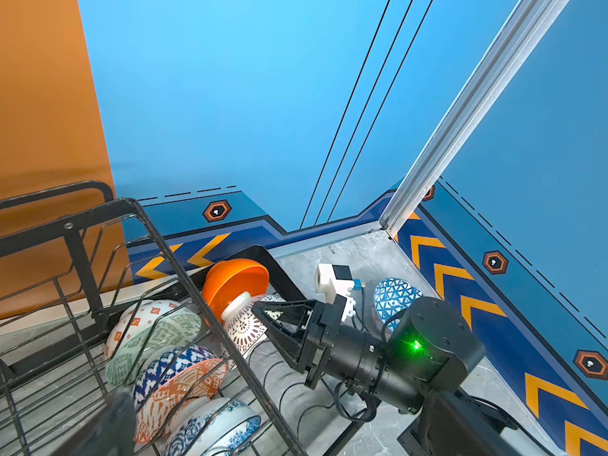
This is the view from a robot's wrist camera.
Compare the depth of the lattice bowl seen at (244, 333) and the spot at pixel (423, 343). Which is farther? lattice bowl seen at (244, 333)
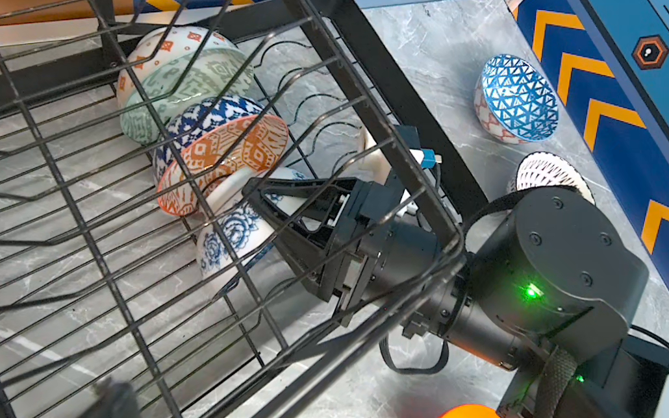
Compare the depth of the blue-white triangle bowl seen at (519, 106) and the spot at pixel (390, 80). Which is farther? blue-white triangle bowl seen at (519, 106)
